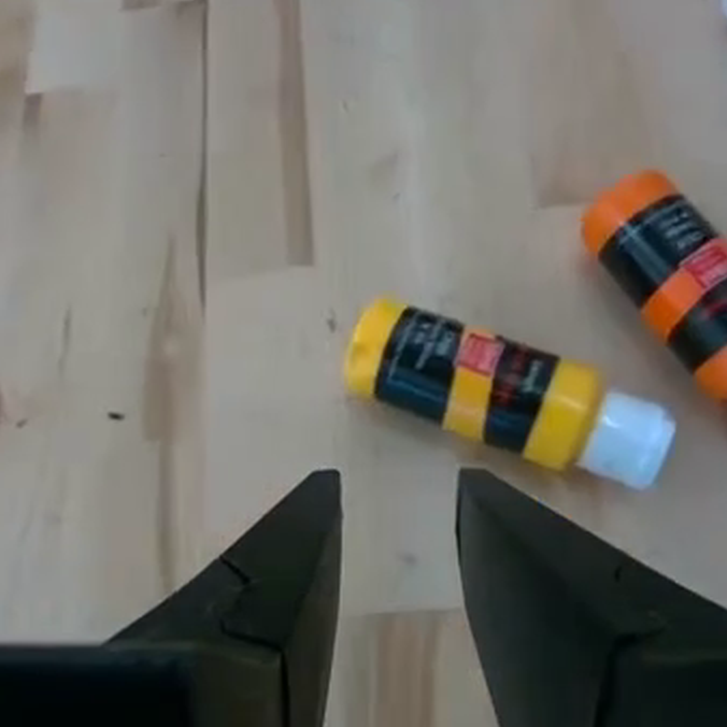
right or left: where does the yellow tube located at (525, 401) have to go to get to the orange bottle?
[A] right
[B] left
[A]
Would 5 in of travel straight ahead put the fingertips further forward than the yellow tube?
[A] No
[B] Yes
[B]
